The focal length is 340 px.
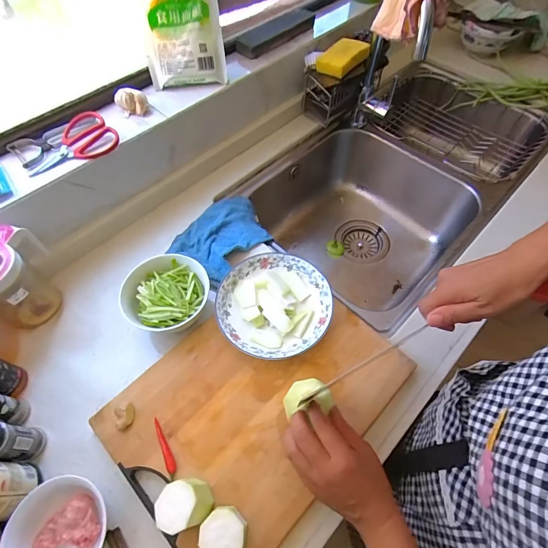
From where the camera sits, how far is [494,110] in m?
0.891

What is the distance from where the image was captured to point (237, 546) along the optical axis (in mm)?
343

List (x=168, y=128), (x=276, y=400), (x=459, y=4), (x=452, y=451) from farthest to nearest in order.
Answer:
(x=459, y=4) > (x=168, y=128) > (x=276, y=400) > (x=452, y=451)

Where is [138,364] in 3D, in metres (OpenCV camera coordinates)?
(-0.208, 0.139, 0.516)

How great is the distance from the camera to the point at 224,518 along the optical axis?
0.354m

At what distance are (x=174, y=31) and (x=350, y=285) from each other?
60.6cm

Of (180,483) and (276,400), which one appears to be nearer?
(180,483)

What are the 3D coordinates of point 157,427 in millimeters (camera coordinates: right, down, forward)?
(-153, 203, 444)

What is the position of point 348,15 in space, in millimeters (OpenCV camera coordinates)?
(190, -663, 863)

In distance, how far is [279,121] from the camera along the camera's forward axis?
0.765 m

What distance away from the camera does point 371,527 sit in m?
0.333

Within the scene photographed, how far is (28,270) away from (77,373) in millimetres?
174

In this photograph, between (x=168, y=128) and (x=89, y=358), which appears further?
(x=168, y=128)

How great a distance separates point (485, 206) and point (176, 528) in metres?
0.764

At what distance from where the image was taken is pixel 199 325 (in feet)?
1.729

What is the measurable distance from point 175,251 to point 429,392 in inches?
18.35

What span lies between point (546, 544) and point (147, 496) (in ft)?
1.338

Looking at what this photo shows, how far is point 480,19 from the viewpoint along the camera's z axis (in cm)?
88.8

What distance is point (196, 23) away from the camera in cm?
55.7

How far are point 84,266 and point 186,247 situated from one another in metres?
0.181

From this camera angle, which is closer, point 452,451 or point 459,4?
point 452,451

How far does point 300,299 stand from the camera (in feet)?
1.745

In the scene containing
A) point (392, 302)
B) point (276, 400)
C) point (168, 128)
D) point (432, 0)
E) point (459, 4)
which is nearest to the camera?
point (276, 400)
